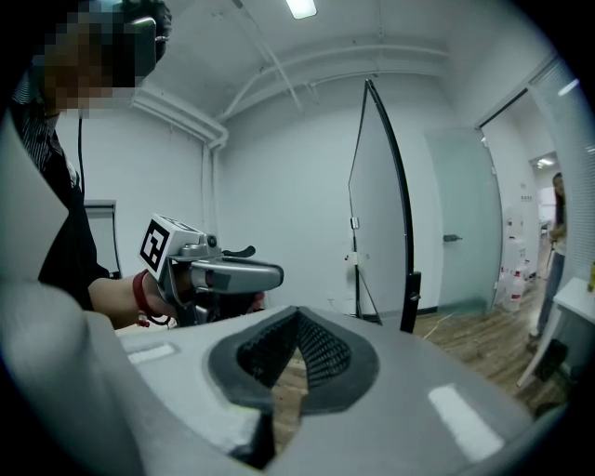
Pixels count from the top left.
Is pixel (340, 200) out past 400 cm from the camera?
no

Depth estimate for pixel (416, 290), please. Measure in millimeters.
263

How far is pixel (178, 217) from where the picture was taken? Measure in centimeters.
140.0

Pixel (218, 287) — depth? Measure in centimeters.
13.2

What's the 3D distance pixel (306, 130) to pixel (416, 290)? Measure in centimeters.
208.4

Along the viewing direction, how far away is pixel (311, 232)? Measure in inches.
68.6

